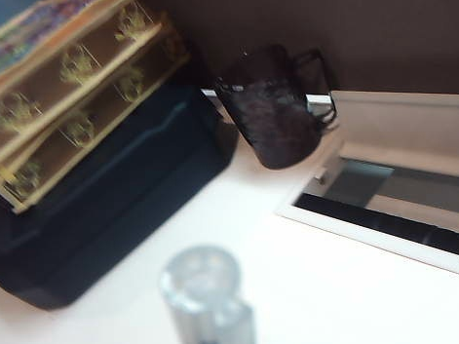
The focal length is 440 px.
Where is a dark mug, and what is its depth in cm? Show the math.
Position in the image: (260, 92)
Edge pixels: (254, 52), (315, 146)
Apparent span = √((315 - 254)² + (146 - 52)²) = 112 px
Actual span ≈ 10.9 cm
Distance = focal length · actual span / apparent span = 440 · 10.9 / 112 = 42.8 cm
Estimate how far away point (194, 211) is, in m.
0.471
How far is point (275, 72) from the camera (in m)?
0.410
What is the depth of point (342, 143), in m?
0.443
